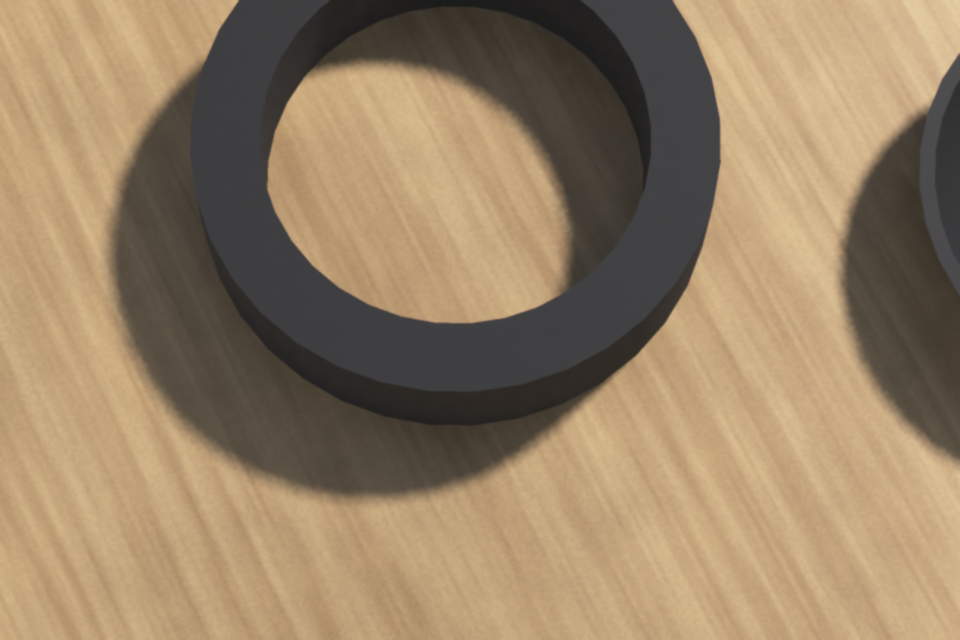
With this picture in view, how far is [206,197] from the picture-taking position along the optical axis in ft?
1.835

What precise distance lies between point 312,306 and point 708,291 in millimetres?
82

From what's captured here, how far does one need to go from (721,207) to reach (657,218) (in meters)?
0.030

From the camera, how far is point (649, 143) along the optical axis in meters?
0.568

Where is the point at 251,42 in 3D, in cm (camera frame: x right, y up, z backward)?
(-4.5, 5.4, -56.9)

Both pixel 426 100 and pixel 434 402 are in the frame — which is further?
pixel 426 100

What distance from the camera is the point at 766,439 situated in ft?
1.873

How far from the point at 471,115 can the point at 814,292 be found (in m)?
0.078

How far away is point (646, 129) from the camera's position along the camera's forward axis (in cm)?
57.3

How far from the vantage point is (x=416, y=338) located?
1.808ft

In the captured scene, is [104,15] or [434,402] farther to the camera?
[104,15]

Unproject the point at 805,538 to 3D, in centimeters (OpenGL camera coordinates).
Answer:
(6.3, -4.2, -56.5)

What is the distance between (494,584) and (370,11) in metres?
0.120

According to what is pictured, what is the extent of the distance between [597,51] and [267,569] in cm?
12.4

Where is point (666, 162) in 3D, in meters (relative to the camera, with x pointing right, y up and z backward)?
(0.036, 0.030, -0.562)

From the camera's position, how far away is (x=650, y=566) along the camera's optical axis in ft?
1.847

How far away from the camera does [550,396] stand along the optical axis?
564 mm

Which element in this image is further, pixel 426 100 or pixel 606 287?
pixel 426 100

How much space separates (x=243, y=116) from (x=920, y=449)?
0.484 ft

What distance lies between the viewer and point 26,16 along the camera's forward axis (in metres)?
0.596

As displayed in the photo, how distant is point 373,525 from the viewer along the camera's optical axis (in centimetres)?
56.5
